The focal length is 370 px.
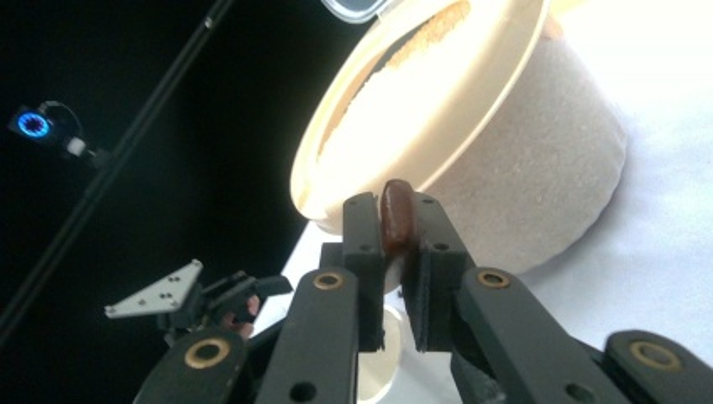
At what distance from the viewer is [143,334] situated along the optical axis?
1.083 m

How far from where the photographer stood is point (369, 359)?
0.259 metres

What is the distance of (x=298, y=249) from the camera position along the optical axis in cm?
60.9

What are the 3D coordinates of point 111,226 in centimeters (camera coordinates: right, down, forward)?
(-69.2, 7.1, 102.9)

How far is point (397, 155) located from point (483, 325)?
0.106m

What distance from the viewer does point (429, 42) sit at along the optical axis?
241 millimetres

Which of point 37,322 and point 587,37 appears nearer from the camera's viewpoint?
point 587,37

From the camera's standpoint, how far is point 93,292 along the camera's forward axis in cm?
101.4

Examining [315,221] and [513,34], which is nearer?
[513,34]

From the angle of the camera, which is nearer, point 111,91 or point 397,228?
point 397,228

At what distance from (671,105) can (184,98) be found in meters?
1.177

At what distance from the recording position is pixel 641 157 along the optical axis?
224 mm

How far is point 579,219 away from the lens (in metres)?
0.204

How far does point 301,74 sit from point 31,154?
0.814m

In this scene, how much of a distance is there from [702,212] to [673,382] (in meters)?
0.191

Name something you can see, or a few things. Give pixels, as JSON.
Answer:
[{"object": "glowing blue ring", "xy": [32, 125]}]

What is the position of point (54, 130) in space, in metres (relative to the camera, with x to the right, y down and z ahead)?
(-0.808, -0.190, 0.973)

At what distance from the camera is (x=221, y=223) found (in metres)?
1.182
